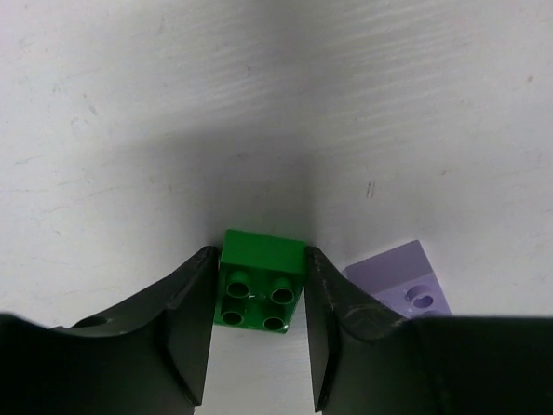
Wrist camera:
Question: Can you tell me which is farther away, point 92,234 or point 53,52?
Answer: Point 92,234.

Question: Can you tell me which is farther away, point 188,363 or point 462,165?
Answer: Point 462,165.

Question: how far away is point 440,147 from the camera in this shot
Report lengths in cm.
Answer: Approx. 12.2 centimeters.

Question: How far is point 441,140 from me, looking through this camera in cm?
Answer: Approx. 12.1 centimeters.

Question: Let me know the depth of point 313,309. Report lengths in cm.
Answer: Approx. 11.3 centimeters.

